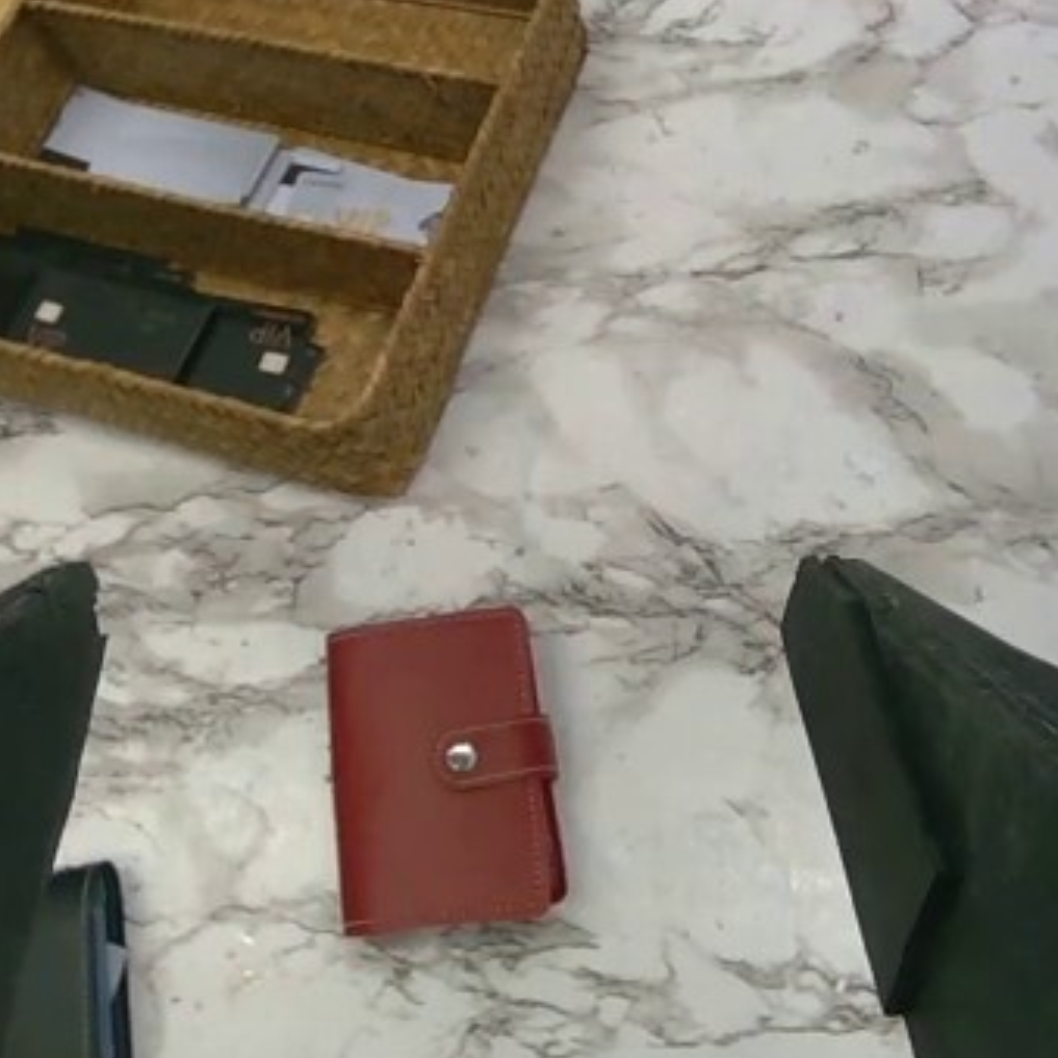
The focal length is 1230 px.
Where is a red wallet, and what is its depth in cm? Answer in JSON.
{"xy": [444, 763], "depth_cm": 41.4}
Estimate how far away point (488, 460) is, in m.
0.491
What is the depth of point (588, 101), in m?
0.561
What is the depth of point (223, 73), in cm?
56.0
